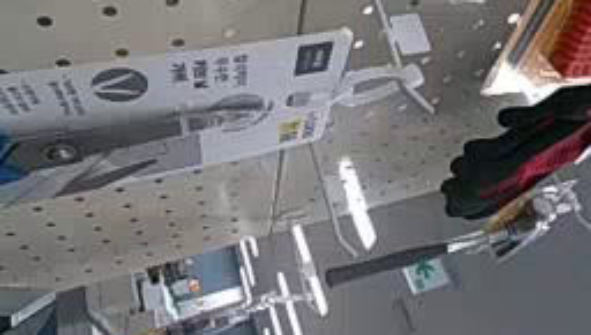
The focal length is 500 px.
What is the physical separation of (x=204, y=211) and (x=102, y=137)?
29.1 cm

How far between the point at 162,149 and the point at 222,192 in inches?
9.81

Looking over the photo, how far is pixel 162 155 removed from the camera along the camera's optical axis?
19.3cm

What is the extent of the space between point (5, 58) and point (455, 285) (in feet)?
8.551

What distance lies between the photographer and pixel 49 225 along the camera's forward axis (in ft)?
1.268

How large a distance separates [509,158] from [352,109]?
11.7 cm

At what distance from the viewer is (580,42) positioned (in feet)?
0.688

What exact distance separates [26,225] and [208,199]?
0.142m

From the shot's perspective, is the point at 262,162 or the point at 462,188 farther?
the point at 262,162

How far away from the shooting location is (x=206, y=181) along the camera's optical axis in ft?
1.332

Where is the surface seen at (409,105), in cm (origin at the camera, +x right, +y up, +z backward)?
(9.2, 5.1, -40.1)

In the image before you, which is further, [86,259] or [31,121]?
[86,259]

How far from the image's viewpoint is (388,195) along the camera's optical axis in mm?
579

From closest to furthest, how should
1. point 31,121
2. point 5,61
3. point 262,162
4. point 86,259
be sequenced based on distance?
1. point 31,121
2. point 5,61
3. point 262,162
4. point 86,259

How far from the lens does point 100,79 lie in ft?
0.480

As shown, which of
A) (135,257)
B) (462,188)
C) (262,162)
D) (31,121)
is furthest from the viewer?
(135,257)

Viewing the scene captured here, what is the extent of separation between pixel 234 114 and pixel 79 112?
5.2 cm

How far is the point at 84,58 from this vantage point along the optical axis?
0.249 meters

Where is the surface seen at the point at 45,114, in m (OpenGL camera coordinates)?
(-0.078, 0.017, -0.154)

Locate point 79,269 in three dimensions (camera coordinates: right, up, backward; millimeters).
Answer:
(-205, -96, -480)

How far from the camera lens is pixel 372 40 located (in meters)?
0.311

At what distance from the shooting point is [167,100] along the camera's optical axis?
6.40 inches

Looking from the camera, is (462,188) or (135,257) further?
(135,257)
